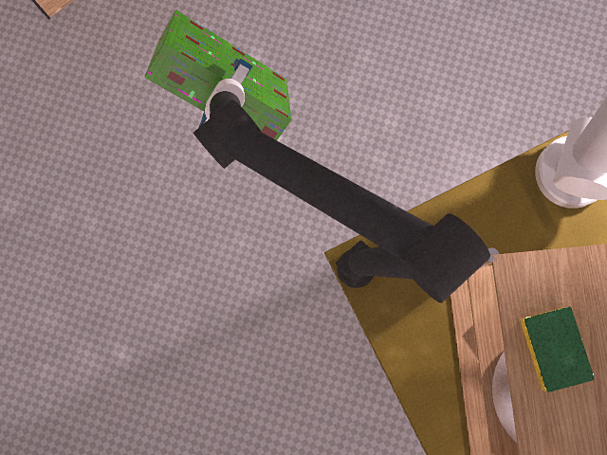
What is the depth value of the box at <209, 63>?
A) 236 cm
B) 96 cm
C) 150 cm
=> B
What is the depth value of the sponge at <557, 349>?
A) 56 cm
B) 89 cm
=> B
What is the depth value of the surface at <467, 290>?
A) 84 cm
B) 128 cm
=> B
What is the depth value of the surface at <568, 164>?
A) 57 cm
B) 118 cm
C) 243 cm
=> B
